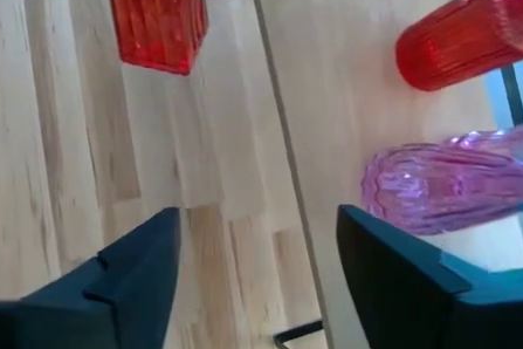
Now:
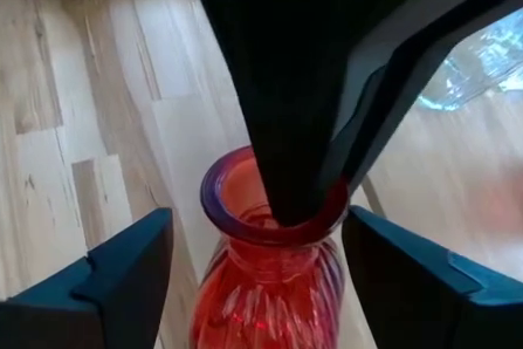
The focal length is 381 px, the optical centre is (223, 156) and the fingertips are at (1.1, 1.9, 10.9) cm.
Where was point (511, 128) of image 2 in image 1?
[399, 1]
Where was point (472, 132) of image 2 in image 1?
out of view
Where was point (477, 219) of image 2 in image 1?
[347, 69]
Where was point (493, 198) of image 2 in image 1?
[365, 56]
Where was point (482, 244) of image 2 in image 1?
[345, 89]
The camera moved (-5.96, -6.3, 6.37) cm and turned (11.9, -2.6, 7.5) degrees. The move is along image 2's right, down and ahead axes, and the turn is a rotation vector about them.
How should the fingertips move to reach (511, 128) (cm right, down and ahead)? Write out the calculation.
Match in image 1: (399, 1)
Lens distortion: small
Without the rotation = (399, 1) rotated by (-11.9, 2.6, -7.5) degrees = (392, 64)
Disparity in x = 392 - 511 = -119 px
Pixels from centre = 392 - 223 = 169 px
Depth = (focal length × move right - pixels from centre × move ahead) / disparity = (381 × (-5.96) - 169 × 6.37) / (-119) = (-2270.76 - 1076.53) / (-119) = -3347.29 / (-119) = 28.1 cm
Right of the camera ≈ 21.5 cm
Down from the camera ≈ -2.1 cm
From the fingertips = (right, down, depth) - fingertips = (21.5, -2.1, 28.1) - (1.1, 1.9, 10.9) = (20.4, -4.0, 17.2) cm
Would closing now pinch that exact spot? no
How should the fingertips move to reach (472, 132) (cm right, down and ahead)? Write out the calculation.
Match in image 1: out of view, so can't triangulate
Estimated depth ≈ 26.8 cm
Right of the camera ≈ 17.7 cm
Down from the camera ≈ -1.7 cm
From the fingertips = (right, down, depth) - fingertips = (17.7, -1.7, 26.8) - (1.1, 1.9, 10.9) = (16.6, -3.6, 15.9) cm
Would closing now pinch that exact spot? no
